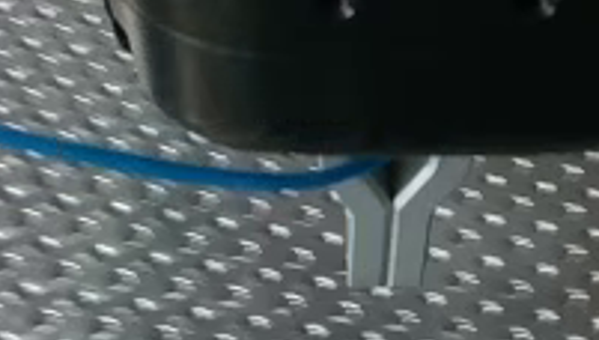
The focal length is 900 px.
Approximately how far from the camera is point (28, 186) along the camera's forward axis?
0.342 meters

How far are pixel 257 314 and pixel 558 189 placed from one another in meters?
0.132

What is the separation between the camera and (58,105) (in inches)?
14.56

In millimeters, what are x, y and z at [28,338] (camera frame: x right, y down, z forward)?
(-90, 56, 301)

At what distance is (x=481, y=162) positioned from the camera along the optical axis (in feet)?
1.193

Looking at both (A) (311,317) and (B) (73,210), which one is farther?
(B) (73,210)

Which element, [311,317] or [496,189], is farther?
[496,189]

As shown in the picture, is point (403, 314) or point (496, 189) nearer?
point (403, 314)

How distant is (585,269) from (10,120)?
0.751 ft

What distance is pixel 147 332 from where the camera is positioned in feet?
0.999

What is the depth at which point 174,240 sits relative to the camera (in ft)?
1.082

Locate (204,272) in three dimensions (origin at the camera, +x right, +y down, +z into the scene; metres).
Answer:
(-0.034, 0.037, 0.323)

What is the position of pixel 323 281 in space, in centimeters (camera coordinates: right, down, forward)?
(0.9, 4.0, 32.3)

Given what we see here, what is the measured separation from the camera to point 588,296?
32.3cm

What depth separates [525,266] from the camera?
1.083 ft

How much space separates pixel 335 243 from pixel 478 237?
0.178 ft

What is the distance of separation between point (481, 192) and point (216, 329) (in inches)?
4.68

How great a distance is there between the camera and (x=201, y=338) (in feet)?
0.997

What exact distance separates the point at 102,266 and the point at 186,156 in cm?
5.9

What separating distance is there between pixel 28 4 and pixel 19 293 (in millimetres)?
151

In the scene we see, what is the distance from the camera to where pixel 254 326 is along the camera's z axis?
1.021 feet
